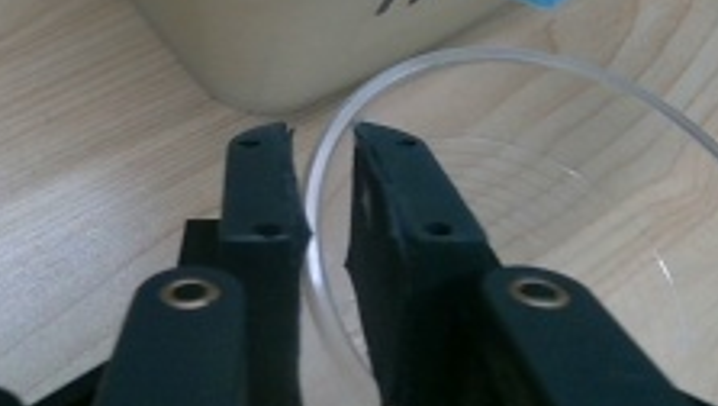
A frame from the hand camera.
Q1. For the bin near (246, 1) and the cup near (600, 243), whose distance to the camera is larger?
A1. The cup.

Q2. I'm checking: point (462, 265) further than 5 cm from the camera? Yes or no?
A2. Yes.

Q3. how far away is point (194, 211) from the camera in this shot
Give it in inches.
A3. 7.4 in.

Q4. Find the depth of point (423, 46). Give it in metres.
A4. 0.237 m.

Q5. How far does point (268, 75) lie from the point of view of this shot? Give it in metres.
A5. 0.193 m.

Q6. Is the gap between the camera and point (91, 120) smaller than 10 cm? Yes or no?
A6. No.

